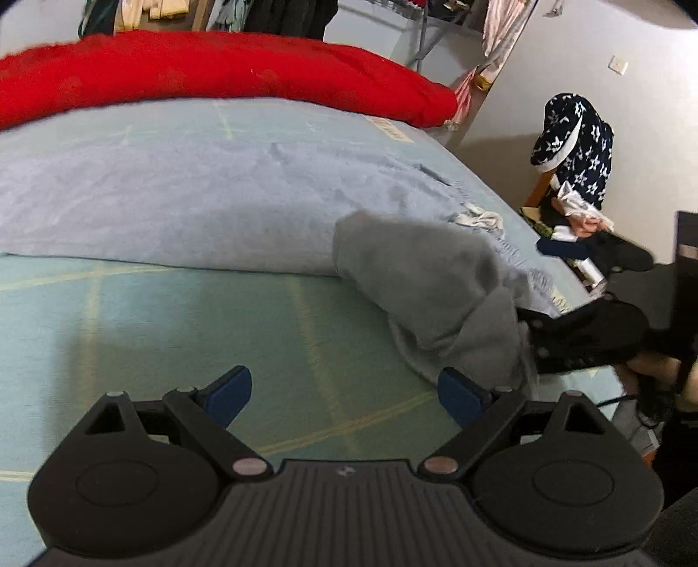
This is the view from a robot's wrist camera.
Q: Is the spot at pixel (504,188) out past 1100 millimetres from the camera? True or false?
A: true
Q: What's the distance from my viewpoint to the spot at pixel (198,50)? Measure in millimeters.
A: 436 millimetres or so.
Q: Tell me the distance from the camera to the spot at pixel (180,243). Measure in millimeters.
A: 231 millimetres, roughly.
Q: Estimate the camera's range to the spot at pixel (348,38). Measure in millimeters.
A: It's roughly 1926 millimetres from the lens.
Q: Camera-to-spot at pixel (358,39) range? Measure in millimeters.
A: Roughly 1957 millimetres.
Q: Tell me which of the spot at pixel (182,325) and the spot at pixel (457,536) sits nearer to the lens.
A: The nearer one is the spot at pixel (457,536).
